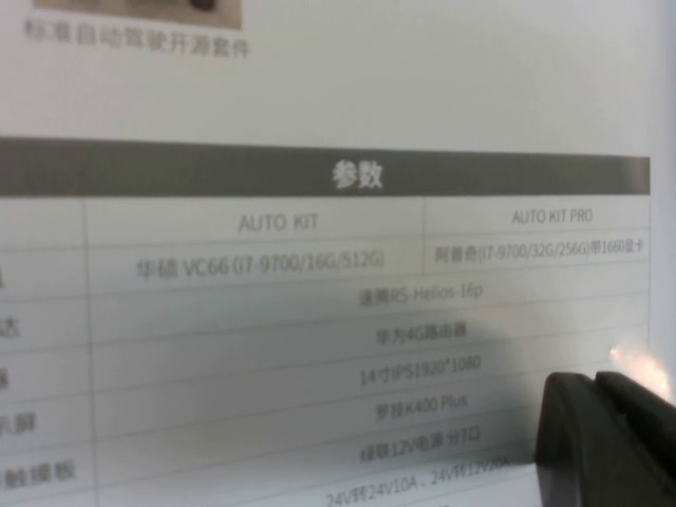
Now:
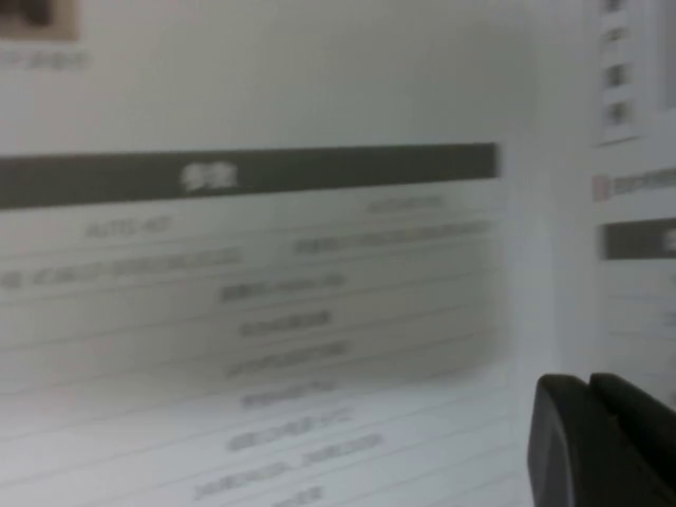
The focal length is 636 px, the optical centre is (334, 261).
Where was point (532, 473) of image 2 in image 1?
on the gripper
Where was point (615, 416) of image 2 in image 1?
on the gripper
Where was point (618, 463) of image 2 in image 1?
on the gripper
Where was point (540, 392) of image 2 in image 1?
on the gripper
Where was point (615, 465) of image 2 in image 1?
on the gripper
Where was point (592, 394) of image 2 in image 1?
on the gripper
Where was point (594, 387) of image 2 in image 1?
on the gripper
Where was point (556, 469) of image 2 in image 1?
on the gripper
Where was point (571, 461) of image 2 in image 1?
on the gripper
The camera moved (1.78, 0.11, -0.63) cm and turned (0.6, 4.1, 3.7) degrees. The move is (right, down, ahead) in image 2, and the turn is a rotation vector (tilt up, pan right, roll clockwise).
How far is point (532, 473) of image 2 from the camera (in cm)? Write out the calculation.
Match in image 1: it moves with the camera, so can't triangulate
Depth by eye: about 11.3 cm
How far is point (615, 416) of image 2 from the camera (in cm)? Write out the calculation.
Match in image 1: it moves with the camera, so can't triangulate
Depth by eye: about 9.5 cm
